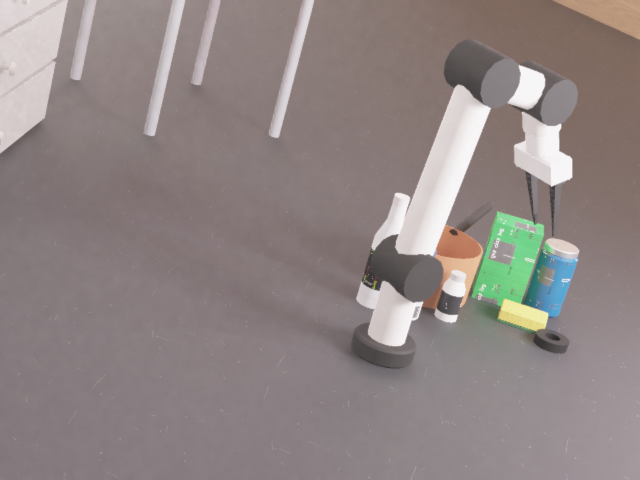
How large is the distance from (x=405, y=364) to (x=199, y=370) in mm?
412

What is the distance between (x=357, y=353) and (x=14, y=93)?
982mm

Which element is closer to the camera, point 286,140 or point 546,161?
point 546,161

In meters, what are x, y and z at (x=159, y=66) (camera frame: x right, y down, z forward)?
(-0.380, -0.410, 3.405)

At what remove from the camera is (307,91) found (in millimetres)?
4196

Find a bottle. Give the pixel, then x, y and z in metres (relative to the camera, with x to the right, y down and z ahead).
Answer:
(451,297), at (0.260, 0.114, 2.850)

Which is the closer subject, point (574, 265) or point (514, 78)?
point (514, 78)

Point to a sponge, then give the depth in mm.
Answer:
[522,316], 2921 mm

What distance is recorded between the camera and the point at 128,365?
7.729ft

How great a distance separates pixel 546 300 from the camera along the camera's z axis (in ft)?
9.861

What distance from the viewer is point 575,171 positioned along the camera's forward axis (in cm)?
413.9

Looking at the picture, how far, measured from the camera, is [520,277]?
299.3 centimetres

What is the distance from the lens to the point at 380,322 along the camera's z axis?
2599mm

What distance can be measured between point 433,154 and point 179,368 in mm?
576

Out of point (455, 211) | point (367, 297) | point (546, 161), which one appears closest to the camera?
point (546, 161)

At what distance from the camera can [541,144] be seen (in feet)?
8.673

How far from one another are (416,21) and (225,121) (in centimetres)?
198.8

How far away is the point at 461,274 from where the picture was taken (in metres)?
2.854

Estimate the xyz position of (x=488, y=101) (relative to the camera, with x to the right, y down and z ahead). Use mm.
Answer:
(287, -236, 2449)
